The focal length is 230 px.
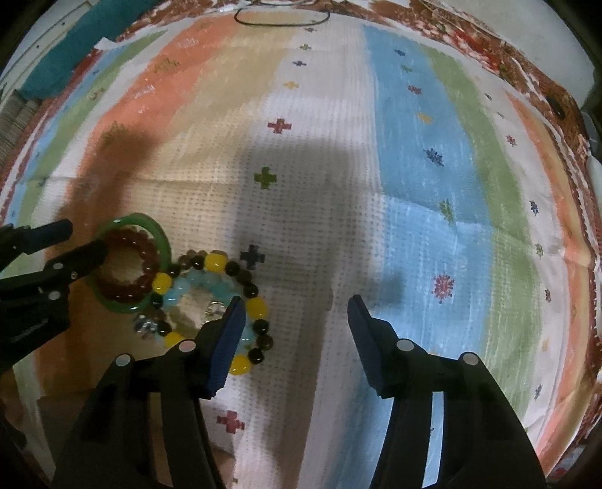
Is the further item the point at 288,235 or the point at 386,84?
the point at 386,84

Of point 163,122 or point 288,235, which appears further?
point 163,122

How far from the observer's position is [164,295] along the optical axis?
0.127 meters

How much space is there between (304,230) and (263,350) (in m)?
0.079

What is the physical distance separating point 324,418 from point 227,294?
0.331ft

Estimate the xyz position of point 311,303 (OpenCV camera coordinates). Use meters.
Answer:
(0.006, 0.035, 0.137)

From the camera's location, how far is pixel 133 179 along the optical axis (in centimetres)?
15.7

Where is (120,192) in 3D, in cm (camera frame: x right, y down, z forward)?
(-15.7, -4.7, 15.3)

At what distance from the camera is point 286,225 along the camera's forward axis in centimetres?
15.1

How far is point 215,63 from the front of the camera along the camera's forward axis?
202 millimetres

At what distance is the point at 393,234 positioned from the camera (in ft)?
0.488

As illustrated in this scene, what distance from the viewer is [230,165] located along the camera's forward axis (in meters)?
0.162

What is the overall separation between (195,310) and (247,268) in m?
0.044

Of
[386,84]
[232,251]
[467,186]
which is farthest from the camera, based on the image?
[386,84]

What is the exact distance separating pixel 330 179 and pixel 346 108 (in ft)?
0.283

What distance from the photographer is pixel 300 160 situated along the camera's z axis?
164 millimetres

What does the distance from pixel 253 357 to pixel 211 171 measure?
0.437 feet

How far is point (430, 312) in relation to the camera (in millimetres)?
138

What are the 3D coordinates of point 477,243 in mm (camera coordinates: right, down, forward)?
(149, -2, 153)

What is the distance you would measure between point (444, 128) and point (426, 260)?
0.158 meters

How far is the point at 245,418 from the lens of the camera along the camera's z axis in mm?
116

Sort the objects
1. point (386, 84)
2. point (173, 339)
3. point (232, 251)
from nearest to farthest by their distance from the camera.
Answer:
1. point (173, 339)
2. point (232, 251)
3. point (386, 84)

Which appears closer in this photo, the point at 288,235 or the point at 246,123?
the point at 288,235
